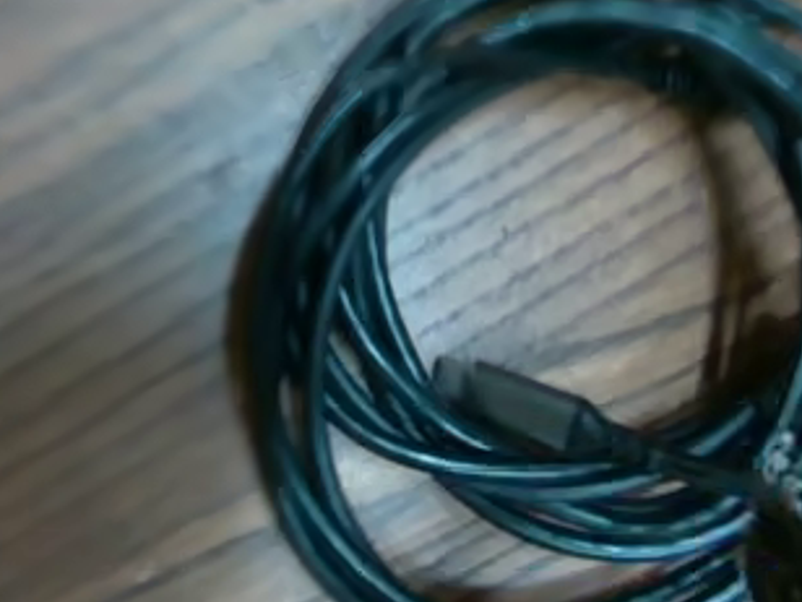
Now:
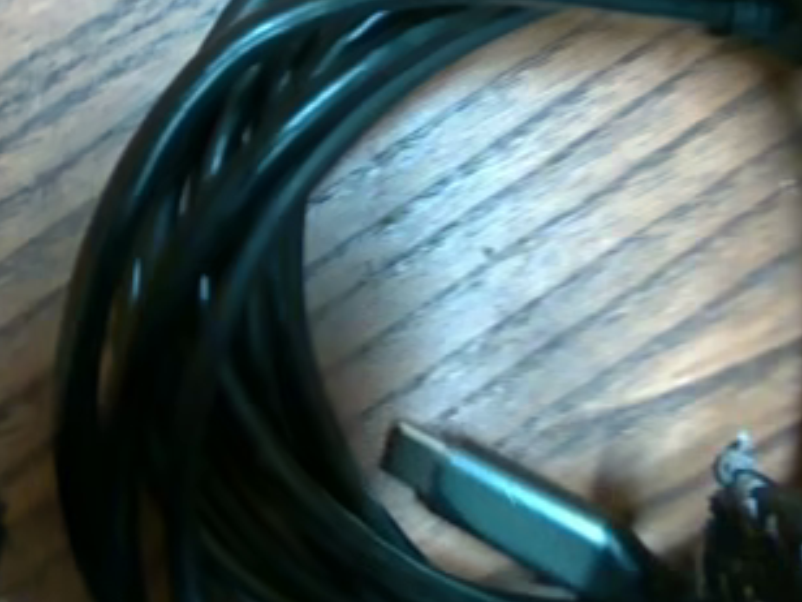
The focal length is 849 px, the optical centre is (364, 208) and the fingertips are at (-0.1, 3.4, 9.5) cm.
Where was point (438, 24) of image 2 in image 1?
[478, 80]
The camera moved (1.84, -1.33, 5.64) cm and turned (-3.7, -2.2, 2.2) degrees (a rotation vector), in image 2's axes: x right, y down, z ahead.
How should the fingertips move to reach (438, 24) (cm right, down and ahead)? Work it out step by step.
In image 1: (478, 80)
Lens distortion: small
With the camera's turn undone = (478, 80) rotated by (3.7, 2.2, -2.2) degrees = (507, 17)
Shift in x = 507 − 438 = 69 px
Pixels from centre = 507 − 364 = 143 px
Depth = (focal length × move right − pixels from centre × move ahead) / shift = (849 × 1.84 − 143 × 5.64) / 69 = (1562.16 − 806.52) / 69 = 755.64 / 69 = 11.0 cm
Right of the camera = (x − centre x) × depth / focal length = (438 − 364) × 11.0 / 849 = 1.0 cm
Down from the camera = (y − centre y) × depth / focal length = (24 − 208) × 11.0 / 849 = -2.4 cm
Offset = (right, down, depth) − fingertips = (1.0, -2.4, 11.0) − (-0.1, 3.4, 9.5) = (1.1, -5.8, 1.5) cm
Between the fingers? no
